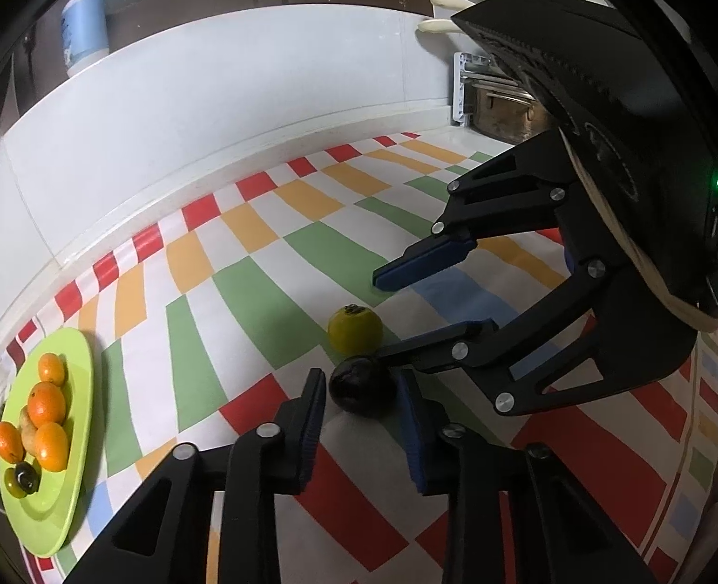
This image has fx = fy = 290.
Q1. What's the z-distance of the point at [445, 348] from the camera? Reply in plain English.
A1. The point at [445, 348] appears at a camera distance of 11.0cm.

Q2. Any idea how far the dark fruit at [362, 389] is from the table at [252, 286]? Reply in plain English.
A2. A straight line from the dark fruit at [362, 389] to the table at [252, 286] would be 12.5cm long.

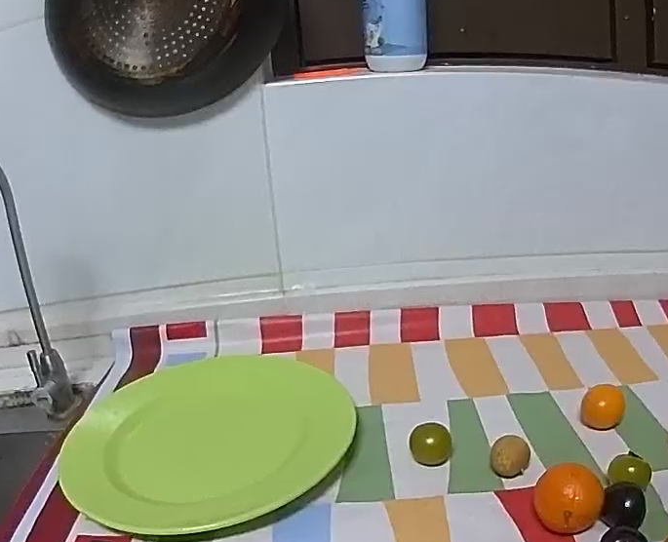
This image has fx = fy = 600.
Q3. What's the z-distance of the green plate at [209, 445] from the camera? Reply in plain English.
A3. The green plate at [209, 445] appears at a camera distance of 41.4cm.

Q4. Any idea how far the green plate at [209, 445] is from the point at [652, 419]? Reply in plain English.
A4. A straight line from the green plate at [209, 445] to the point at [652, 419] would be 33.4cm long.

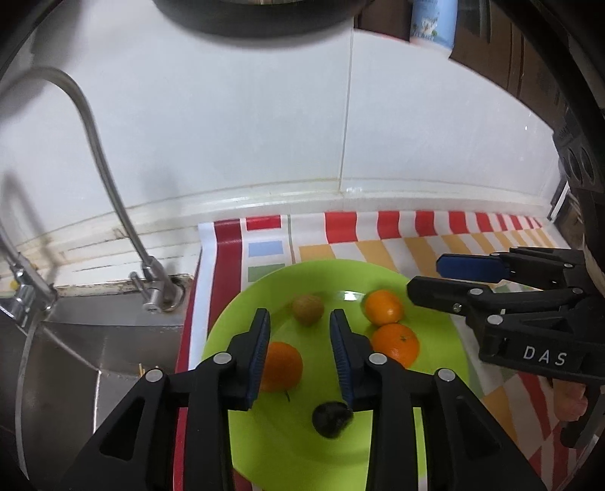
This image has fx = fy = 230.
Q5. What's the z-distance of the small dark fruit at [331, 415] from the camera? Reply in plain English.
A5. The small dark fruit at [331, 415] appears at a camera distance of 12.5cm.

Q6. Any idea how far the small dark fruit at [331, 415] is from the brown fruit at [308, 309]? Reply in plain English.
A6. A straight line from the small dark fruit at [331, 415] to the brown fruit at [308, 309] would be 9.0cm long.

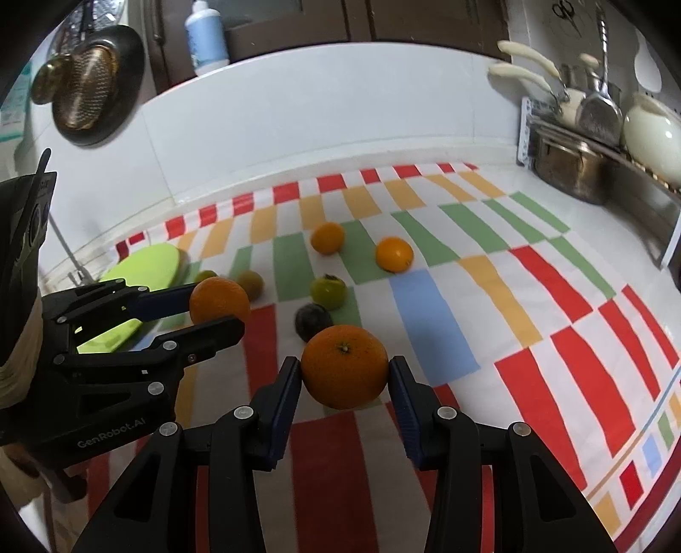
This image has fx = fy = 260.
Q7. What's the z-distance of the point at [209, 284] from the camera? Reply in plain English.
A7. The point at [209, 284] appears at a camera distance of 14.5cm.

Q8. Any idea how far the point at [267, 75] is from the point at [209, 284]? Reply in plain English.
A8. A straight line from the point at [267, 75] to the point at [209, 284] would be 35.7cm long.

